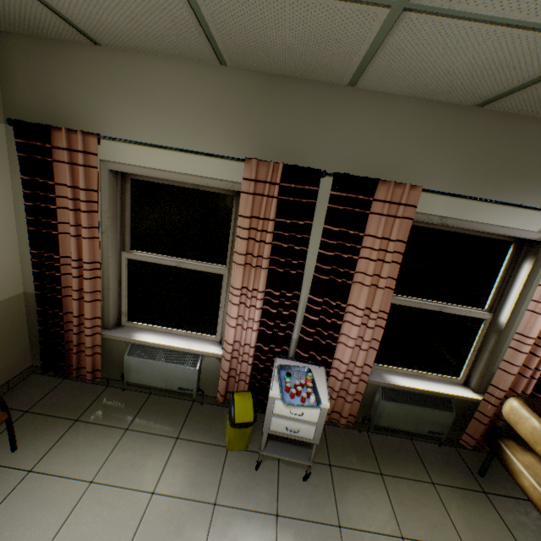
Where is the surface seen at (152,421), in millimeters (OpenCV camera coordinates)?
(-1205, 1542, 2764)

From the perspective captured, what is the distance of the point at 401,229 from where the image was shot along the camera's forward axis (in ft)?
7.64

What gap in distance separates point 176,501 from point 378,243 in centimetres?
264

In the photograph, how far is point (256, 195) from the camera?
232 centimetres

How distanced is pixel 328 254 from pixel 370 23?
4.92 ft

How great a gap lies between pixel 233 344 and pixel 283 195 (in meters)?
1.52

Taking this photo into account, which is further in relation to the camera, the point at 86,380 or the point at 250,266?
the point at 86,380

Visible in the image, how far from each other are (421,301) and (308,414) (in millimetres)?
1602

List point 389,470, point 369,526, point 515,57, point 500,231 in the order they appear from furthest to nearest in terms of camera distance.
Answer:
point 389,470 → point 500,231 → point 369,526 → point 515,57

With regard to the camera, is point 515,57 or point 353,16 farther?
point 515,57

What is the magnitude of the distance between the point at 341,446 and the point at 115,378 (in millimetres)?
2606

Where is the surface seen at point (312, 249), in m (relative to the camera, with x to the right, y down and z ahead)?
(0.39, -0.19, 2.54)

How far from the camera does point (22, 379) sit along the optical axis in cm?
298

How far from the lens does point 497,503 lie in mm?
2516

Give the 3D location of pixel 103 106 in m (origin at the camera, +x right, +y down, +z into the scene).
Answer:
(-1.42, -1.40, 2.30)

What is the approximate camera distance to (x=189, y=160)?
238cm

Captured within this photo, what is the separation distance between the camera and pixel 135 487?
2172 millimetres

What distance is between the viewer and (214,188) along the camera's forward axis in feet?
8.49

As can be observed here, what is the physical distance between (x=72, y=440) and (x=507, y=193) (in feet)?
14.4

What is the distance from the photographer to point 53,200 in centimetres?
237

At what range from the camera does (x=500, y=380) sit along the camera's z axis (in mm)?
2619

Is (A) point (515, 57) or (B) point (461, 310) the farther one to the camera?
(B) point (461, 310)

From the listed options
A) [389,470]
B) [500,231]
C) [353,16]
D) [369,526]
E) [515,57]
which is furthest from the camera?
[389,470]
